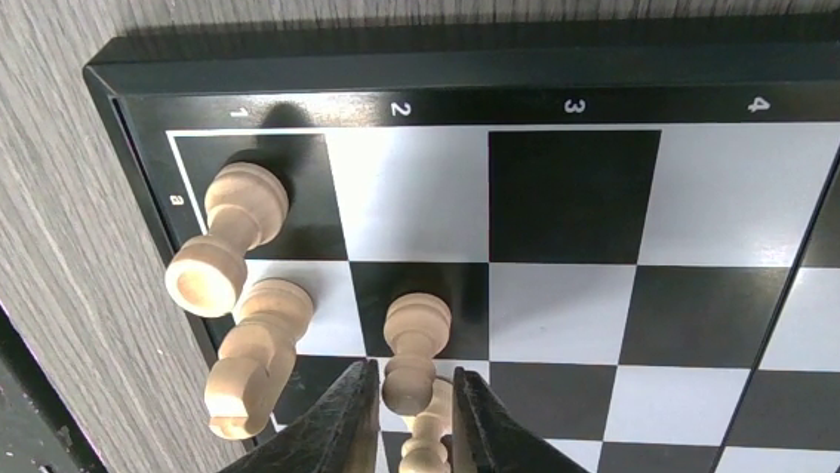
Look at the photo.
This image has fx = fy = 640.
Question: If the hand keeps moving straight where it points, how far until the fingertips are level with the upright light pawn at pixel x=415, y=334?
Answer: 0.6 cm

